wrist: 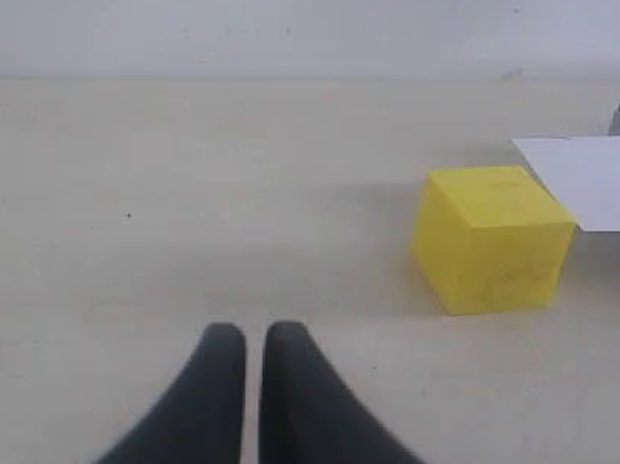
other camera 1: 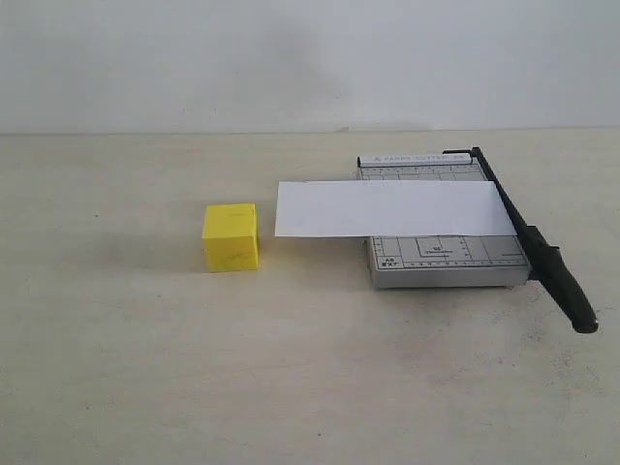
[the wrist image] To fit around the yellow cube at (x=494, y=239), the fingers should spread 9 cm.
